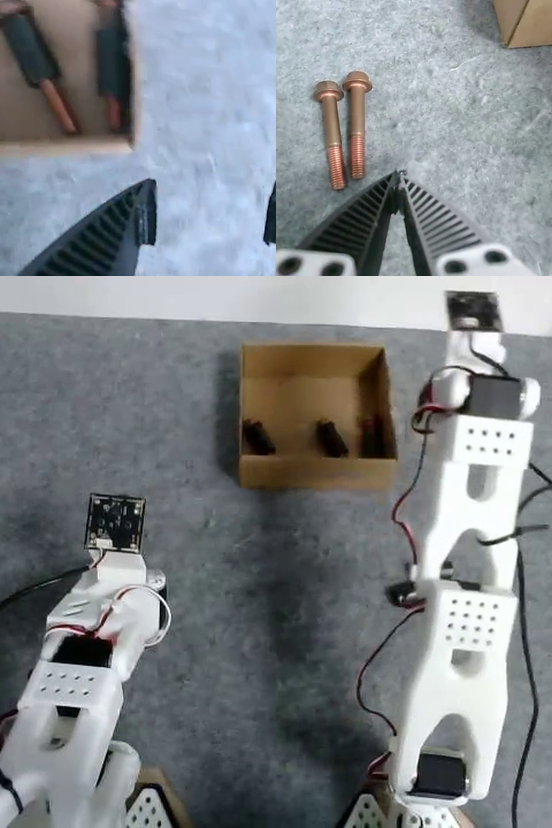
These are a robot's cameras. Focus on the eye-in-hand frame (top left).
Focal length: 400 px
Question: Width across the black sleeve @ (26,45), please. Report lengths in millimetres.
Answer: The black sleeve @ (26,45): about 17 millimetres.

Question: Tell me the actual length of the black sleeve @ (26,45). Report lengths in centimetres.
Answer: Roughly 3.5 centimetres at its longest.

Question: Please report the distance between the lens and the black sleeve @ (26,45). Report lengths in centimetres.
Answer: It's roughly 20.1 centimetres from the lens.

